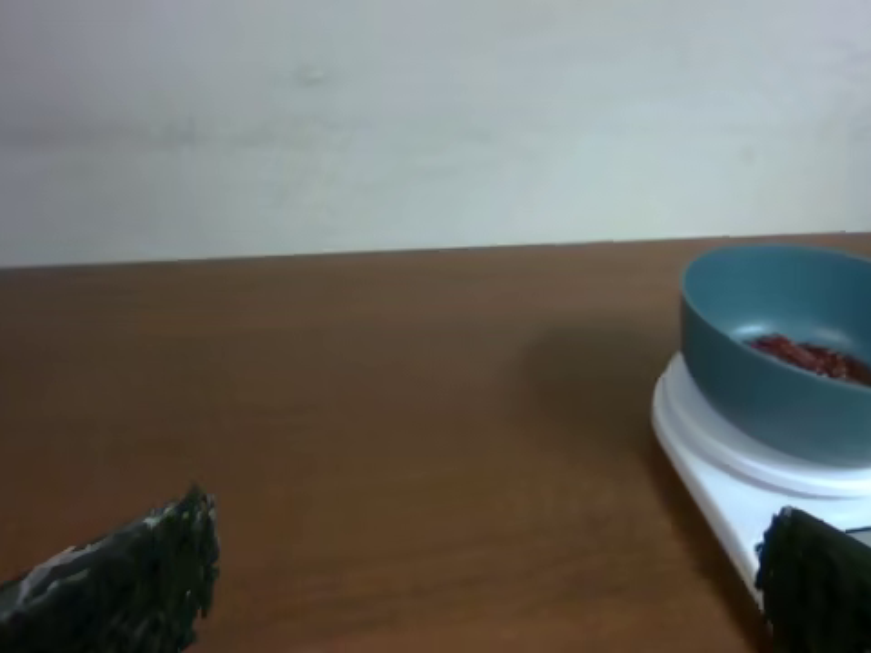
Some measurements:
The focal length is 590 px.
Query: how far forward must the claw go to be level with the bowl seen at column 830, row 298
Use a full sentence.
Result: Along where the gripper points, the separation between its tips and the bowl is 28.6 centimetres.
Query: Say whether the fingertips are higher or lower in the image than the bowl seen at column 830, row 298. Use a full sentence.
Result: In the image, the fingertips appear lower than the bowl seen at column 830, row 298.
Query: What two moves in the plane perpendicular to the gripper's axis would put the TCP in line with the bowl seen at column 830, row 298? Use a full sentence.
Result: Aligning the claw with the bowl seen at column 830, row 298 in the gripper frame takes 21.9 centimetres right and 8.1 centimetres down.
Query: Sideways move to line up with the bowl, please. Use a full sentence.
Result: The lateral shift required before the jaws line up with the bowl is 21.9 centimetres right.
